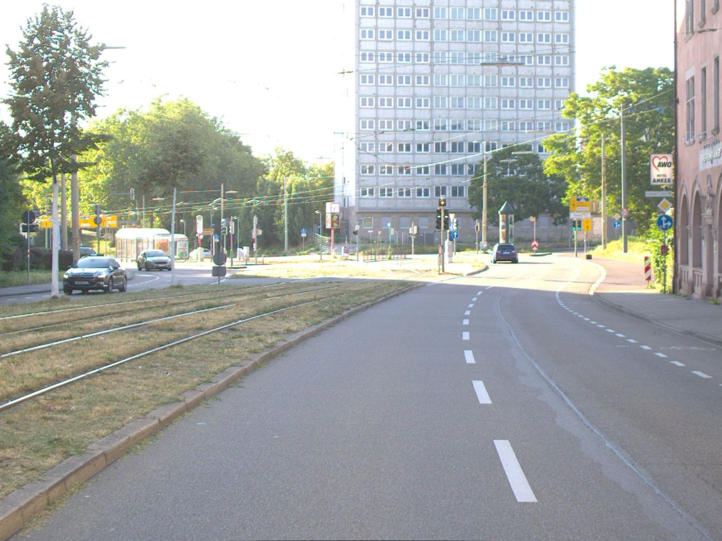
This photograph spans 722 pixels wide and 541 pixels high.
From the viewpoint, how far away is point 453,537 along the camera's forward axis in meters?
8.26

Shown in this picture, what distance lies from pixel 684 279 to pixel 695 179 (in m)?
5.18

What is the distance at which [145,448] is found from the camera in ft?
37.5

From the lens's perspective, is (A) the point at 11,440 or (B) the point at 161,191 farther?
(B) the point at 161,191

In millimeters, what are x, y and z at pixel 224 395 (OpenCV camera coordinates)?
(-1386, 1263, 15749)

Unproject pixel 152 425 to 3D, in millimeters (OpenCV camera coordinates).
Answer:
(-1664, 1234, 12340)

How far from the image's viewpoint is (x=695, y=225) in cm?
5480

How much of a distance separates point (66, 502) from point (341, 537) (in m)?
1.79

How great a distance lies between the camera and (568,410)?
15.0 m

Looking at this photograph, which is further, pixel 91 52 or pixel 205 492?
pixel 91 52

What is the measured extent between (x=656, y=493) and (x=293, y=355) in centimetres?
1251

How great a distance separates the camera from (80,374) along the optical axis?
16.1m

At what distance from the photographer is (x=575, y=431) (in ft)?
43.3

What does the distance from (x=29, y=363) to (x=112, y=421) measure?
5.44 m

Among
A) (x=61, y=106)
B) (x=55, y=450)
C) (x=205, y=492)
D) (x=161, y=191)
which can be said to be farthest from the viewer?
(x=161, y=191)

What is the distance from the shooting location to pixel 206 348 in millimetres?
21034

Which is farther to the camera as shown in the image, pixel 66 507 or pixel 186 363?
pixel 186 363

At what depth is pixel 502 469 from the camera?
10.8 meters

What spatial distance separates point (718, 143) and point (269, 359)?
31111mm

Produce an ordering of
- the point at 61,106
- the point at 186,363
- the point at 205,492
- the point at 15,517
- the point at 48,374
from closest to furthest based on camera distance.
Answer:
the point at 15,517, the point at 205,492, the point at 48,374, the point at 186,363, the point at 61,106

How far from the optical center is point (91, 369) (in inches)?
664

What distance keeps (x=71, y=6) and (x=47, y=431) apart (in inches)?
1317

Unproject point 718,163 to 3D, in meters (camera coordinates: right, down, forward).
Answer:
(11.10, -3.31, 48.11)
